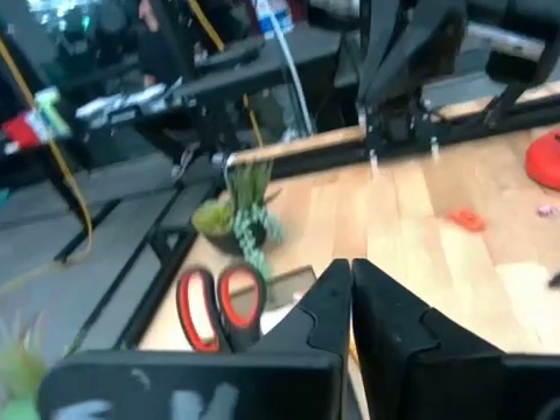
Check: pixel (319, 200) nearer than 0.4m to camera?
(A) Yes
(B) No
Answer: B
In this picture, how far from the camera is pixel (484, 107)?
(A) 1.228m
(B) 0.355m
(C) 0.660m
(D) 0.191m
Answer: C
In terms of distance to the camera, which is greater: pixel (55, 334) or pixel (174, 40)?
(A) pixel (55, 334)
(B) pixel (174, 40)
Answer: A
